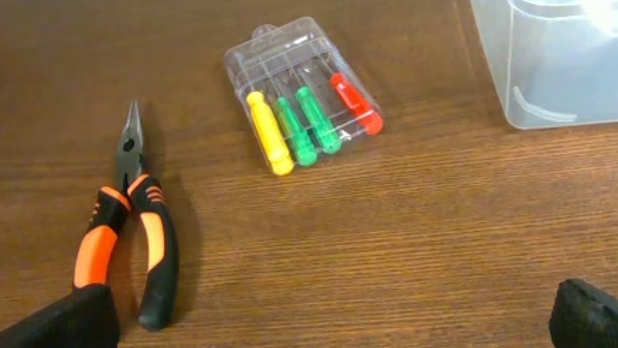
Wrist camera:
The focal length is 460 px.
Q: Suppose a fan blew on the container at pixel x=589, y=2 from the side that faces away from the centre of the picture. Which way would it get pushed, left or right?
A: Left.
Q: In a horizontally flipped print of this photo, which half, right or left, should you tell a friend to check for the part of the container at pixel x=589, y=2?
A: Left.
